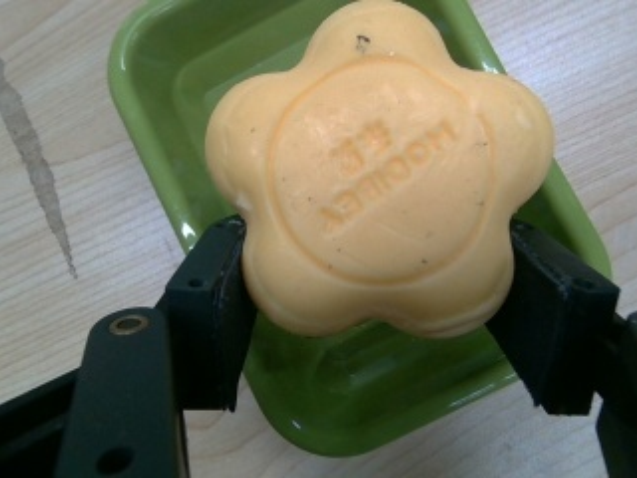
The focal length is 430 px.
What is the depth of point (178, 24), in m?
0.113
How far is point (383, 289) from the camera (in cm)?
6.4
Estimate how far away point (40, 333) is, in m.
0.151
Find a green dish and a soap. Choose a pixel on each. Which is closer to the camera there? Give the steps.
Green dish: at (325, 373), depth ≈ 12.5 cm
Soap: at (379, 148), depth ≈ 6.2 cm
Comparison: 6.2 < 12.5
Closer: soap
